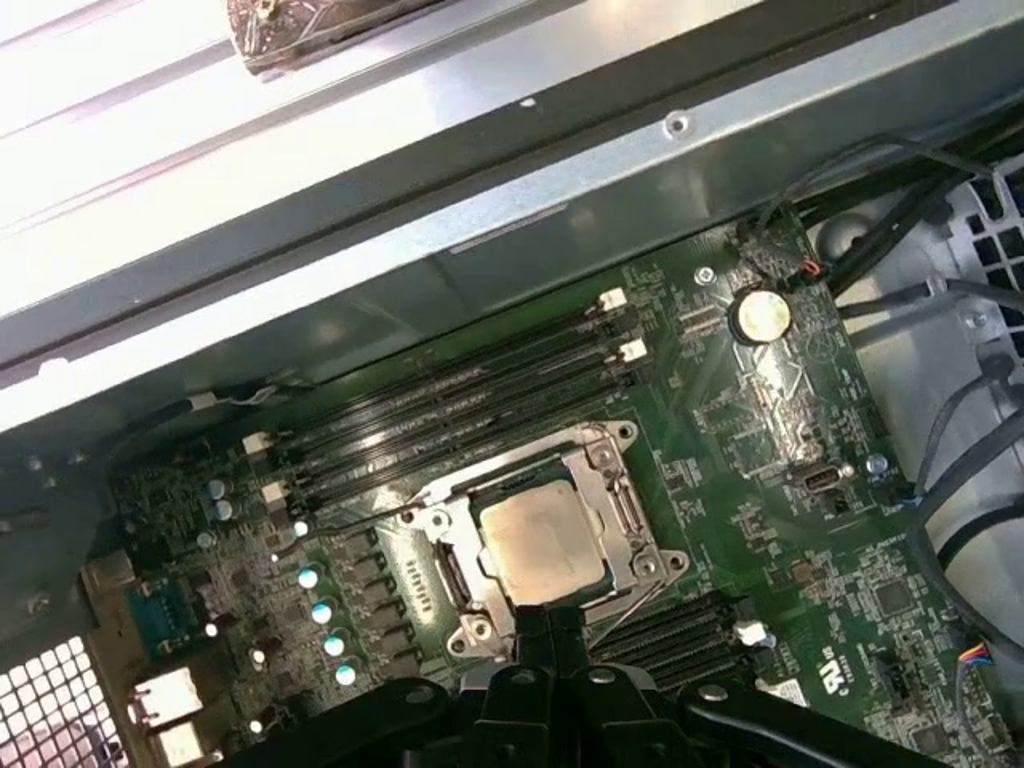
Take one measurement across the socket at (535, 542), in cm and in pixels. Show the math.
Real size ≈ 8.4 cm
Endpoints: (441, 577), (641, 503)
Apparent size = √((641 - 441)² + (577 - 503)²) = 213 px
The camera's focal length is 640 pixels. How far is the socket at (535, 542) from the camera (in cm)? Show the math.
Distance from the camera = focal length · real size / apparent size = 640 · 8.4 / 213 = 25.2 cm
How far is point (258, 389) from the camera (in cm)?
23.5
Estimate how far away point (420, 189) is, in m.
0.107
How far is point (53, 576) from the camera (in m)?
0.199
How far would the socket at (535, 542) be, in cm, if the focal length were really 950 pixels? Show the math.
Distance from the camera = focal length · real size / apparent size = 950 · 8.4 / 213 = 37.5 cm
